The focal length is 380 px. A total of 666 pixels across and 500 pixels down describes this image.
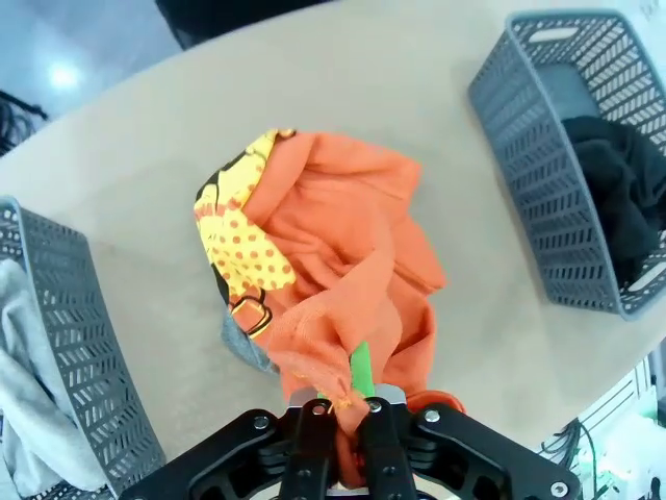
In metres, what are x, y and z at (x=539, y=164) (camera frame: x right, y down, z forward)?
(0.195, -0.081, 0.311)

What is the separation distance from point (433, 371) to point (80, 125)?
1.599 feet

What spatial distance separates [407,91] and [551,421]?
42.8 centimetres

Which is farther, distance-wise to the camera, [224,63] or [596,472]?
[596,472]

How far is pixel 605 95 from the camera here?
37.8 cm

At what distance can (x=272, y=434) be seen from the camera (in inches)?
3.84

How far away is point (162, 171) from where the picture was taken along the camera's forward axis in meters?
0.36

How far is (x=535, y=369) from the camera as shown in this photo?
37.7cm

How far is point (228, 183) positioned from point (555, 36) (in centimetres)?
38.8

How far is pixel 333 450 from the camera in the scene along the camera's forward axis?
9.2 cm

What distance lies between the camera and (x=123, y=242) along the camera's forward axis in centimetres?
35.6

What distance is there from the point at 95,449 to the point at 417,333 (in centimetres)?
28.6

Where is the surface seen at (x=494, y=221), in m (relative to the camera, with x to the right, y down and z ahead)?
(0.177, -0.032, 0.384)

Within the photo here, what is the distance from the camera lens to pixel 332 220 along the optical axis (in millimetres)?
307

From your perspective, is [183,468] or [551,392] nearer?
[183,468]

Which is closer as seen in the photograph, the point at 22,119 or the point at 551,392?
the point at 551,392

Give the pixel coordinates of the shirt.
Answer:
(343, 261)

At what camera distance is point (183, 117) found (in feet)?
1.21
